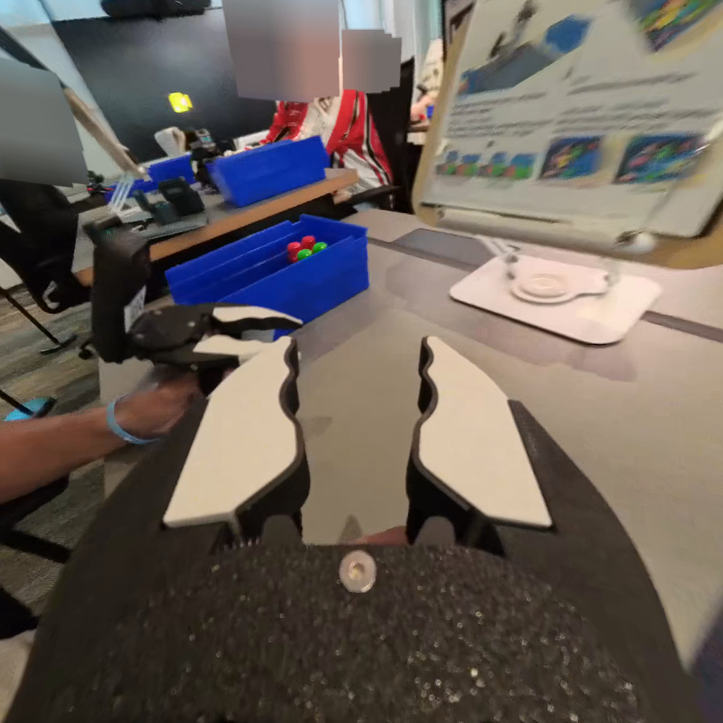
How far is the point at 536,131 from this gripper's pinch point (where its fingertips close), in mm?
323

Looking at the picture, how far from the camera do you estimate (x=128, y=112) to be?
282.3 centimetres

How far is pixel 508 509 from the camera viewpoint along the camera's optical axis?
0.205 feet

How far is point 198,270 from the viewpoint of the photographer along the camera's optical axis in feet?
1.755

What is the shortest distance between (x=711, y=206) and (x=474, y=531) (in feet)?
1.053

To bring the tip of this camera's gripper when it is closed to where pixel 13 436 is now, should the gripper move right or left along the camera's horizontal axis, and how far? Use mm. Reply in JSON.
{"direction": "left", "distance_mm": 381}

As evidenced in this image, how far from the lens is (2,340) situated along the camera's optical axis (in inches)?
104.72

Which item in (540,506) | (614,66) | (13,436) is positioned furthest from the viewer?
(13,436)

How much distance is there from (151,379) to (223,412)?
27.6cm

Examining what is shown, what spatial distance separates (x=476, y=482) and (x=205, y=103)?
4362 mm

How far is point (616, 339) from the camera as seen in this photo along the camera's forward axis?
1.109 feet

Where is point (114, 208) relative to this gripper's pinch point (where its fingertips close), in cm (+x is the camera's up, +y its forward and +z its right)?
(50.4, 87.4, -82.7)

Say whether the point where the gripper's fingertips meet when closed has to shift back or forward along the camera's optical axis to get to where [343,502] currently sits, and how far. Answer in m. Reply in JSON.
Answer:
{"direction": "forward", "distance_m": 0.119}

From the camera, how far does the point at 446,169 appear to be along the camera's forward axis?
38.1cm

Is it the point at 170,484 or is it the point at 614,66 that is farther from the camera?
the point at 614,66

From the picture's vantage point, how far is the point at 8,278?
345.3 centimetres

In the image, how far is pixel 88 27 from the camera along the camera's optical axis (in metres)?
2.482

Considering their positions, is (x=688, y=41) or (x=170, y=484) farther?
(x=688, y=41)

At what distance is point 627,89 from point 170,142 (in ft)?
7.925

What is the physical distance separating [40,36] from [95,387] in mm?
3743

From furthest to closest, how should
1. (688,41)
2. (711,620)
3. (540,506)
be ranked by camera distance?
1. (688,41)
2. (711,620)
3. (540,506)

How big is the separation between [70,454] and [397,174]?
1.487 m

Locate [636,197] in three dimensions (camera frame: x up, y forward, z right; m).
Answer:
(0.137, 0.253, 0.230)

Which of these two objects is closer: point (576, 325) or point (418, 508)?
point (418, 508)

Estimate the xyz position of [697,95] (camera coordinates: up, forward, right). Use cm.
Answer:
(19.7, 22.4, 24.8)

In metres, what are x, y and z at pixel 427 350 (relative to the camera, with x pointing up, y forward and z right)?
(0.004, 0.116, 0.025)

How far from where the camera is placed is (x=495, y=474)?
6.9 cm
